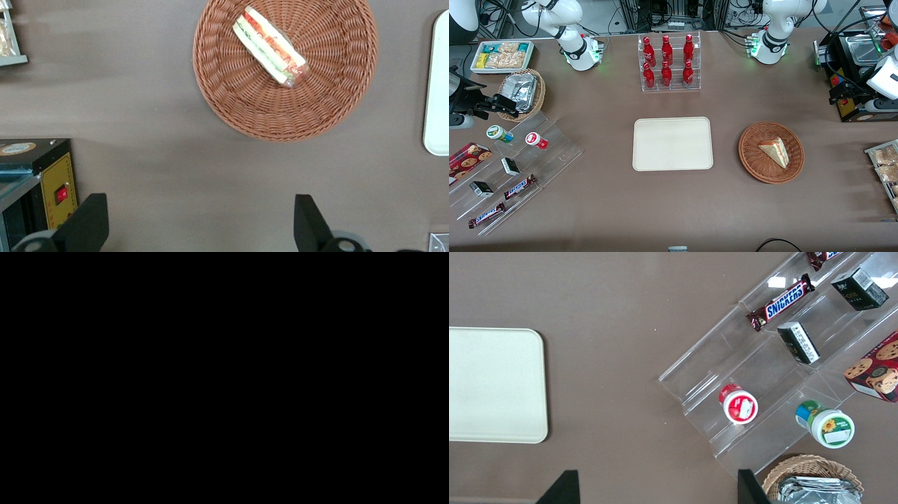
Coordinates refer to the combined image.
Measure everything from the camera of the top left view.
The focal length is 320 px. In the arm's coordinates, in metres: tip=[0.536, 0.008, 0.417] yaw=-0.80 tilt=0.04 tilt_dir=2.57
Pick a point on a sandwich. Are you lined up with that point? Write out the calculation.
Sandwich: at (270, 46)
Going straight down, the gripper lands at: (226, 87)
Error right in the image ≈ 0.068 m
Error up in the image ≈ 0.071 m
Image right, in the arm's axes = (cos(yaw), sin(yaw)) = (cos(-0.80), sin(-0.80)) = (0.697, -0.717)
Image up, in the arm's axes = (-sin(yaw), cos(yaw)) = (0.717, 0.697)
Move = error right × image right + error up × image up = 0.068 × (0.697, -0.717) + 0.071 × (0.717, 0.697) = (0.098, 0.001) m
Goal = tip + move = (0.536, 0.008) + (0.098, 0.001) = (0.634, 0.009) m
Length of the move = √(0.098² + 0.001²) = 0.098 m
Lined up (within 0.02 m)? 0.098 ≥ 0.02, so no
